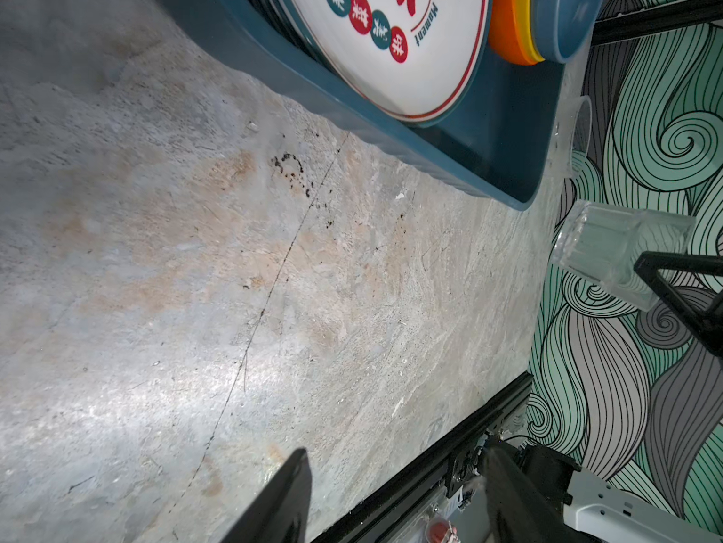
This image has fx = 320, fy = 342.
**Question:** For the blue bowl seen at (553,13), what's the left/right correction for the gripper, in inches? Roughly is fine.
**Answer:** right 5 inches

**Question:** Say the move that gets the fingers lined up with the orange bowl seen at (510,39). Answer in inches. Roughly is fine.
**Answer:** right 4 inches and up 5 inches

**Question:** What is the depth gap between the gripper fingertips and the blue bowl seen at (553,13), along the approach direction only, in inches? Roughly is fine.
**Answer:** approximately 9 inches

